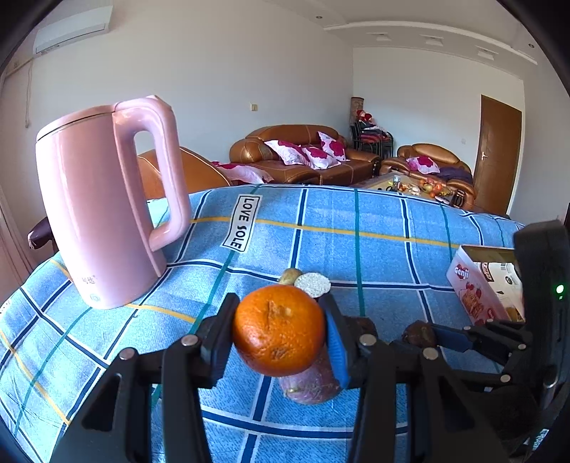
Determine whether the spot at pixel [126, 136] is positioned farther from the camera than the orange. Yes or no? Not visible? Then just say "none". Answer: Yes.
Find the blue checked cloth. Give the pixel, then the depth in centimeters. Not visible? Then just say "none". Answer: [321, 232], 28.0cm
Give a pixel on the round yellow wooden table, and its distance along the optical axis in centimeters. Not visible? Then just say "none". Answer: none
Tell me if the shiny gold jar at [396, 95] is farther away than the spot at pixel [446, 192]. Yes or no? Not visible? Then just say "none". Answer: none
